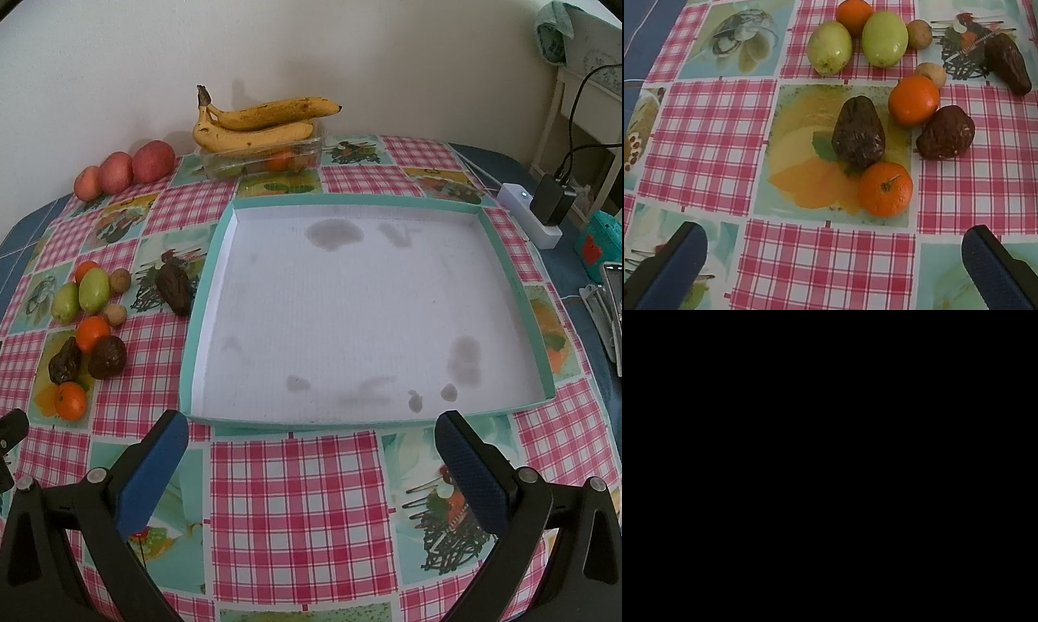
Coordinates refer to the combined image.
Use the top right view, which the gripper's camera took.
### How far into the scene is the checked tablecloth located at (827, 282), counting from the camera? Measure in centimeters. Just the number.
19

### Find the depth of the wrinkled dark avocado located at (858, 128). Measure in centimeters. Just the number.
21

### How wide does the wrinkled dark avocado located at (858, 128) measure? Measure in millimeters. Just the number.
38

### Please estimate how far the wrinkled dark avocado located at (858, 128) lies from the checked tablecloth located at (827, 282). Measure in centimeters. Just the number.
11

